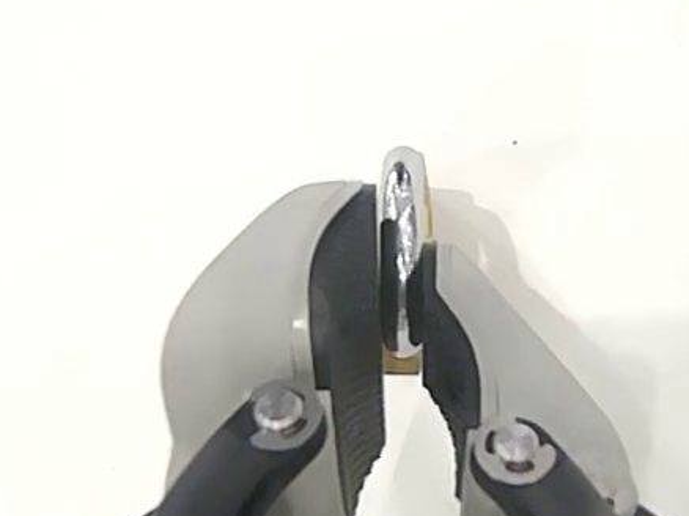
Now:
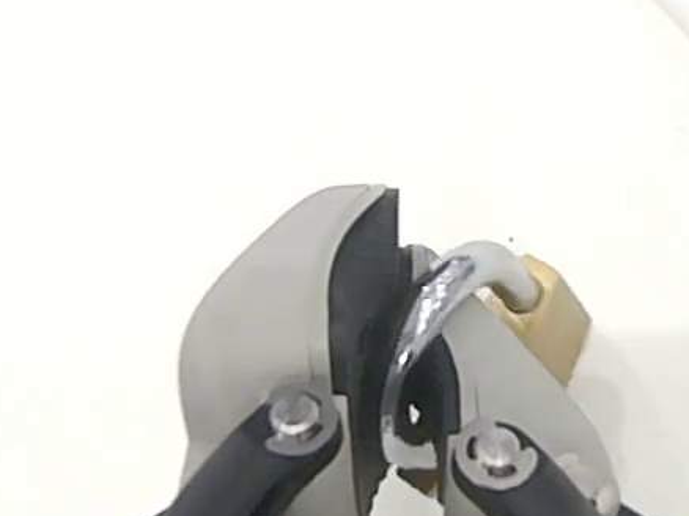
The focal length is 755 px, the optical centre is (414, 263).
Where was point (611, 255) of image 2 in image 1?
[606, 157]
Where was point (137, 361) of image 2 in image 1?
[183, 261]
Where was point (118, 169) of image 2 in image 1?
[166, 92]
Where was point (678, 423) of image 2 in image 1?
[666, 311]
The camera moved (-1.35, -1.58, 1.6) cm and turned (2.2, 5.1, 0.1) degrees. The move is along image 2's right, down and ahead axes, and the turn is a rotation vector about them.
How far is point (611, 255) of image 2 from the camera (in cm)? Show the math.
Match in image 1: (606, 157)
Lens distortion: small
Corrected for the turn = (606, 157) rotated by (-2.2, -5.1, -0.1) degrees = (535, 188)
Disparity in x = 535 - 611 = -76 px
Pixels from centre = 535 - 414 = 121 px
Depth = (focal length * move right - pixels from centre * move ahead) / disparity = (755 * (-1.35) - 121 * 1.6) / (-76) = (-1019.25 - 193.6) / (-76) = -1212.85 / (-76) = 16.0 cm
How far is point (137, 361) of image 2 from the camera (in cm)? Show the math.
Match in image 1: (183, 261)
Lens distortion: small
Corrected for the turn = (183, 261) rotated by (-2.2, -5.1, -0.1) degrees = (107, 291)
Disparity in y = 291 - 361 = -70 px
Pixels from centre = 291 - 263 = 28 px
Depth = (focal length * move down - pixels from centre * move ahead) / disparity = (755 * (-1.58) - 28 * 1.6) / (-70) = (-1192.9 - 44.8) / (-70) = -1237.7 / (-70) = 17.7 cm
